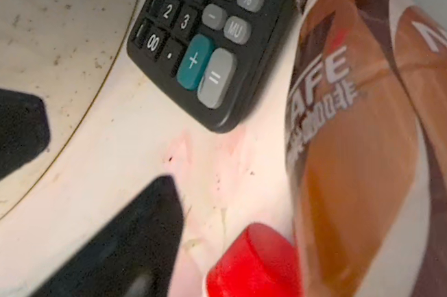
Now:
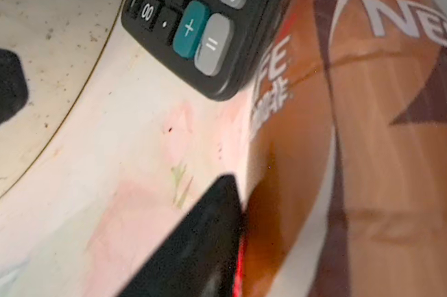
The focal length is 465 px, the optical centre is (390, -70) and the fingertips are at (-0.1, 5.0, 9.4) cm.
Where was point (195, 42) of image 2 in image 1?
[199, 74]
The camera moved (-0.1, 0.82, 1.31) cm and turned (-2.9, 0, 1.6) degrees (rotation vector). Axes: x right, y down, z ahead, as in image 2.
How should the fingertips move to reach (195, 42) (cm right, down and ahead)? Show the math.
Match in image 1: (199, 74)
Lens distortion: small, but non-square pixels can throw off triangulation
Depth ≈ 20.3 cm
Right of the camera ≈ -8.5 cm
Down from the camera ≈ 4.6 cm
From the fingertips = (right, down, depth) - fingertips = (-8.5, 4.6, 20.3) - (-0.1, 5.0, 9.4) = (-8.4, -0.4, 10.9) cm
Between the fingers? no
